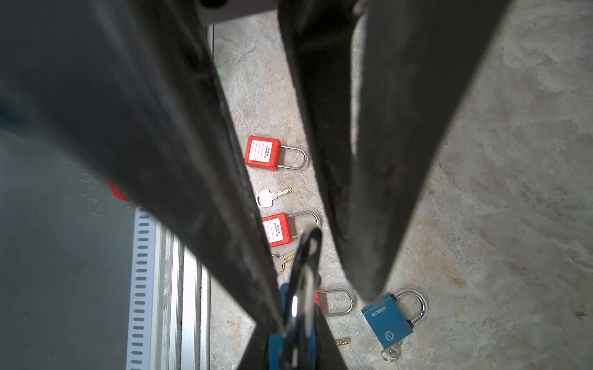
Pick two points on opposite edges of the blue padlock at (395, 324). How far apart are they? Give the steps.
Real size ≈ 6.8 cm
Endpoints: (375, 333), (426, 311)
Size in the image = √((426 - 375)² + (333 - 311)²) = 56 px
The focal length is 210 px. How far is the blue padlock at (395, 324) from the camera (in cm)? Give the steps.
Depth = focal length × real size / size in the image = 210 × 6.8 / 56 = 25.5 cm
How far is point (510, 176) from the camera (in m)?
0.249
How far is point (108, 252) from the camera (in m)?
0.337
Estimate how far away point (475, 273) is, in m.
0.245
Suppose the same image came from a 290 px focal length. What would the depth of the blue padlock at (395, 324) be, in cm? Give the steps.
Depth = focal length × real size / size in the image = 290 × 6.8 / 56 = 35.2 cm
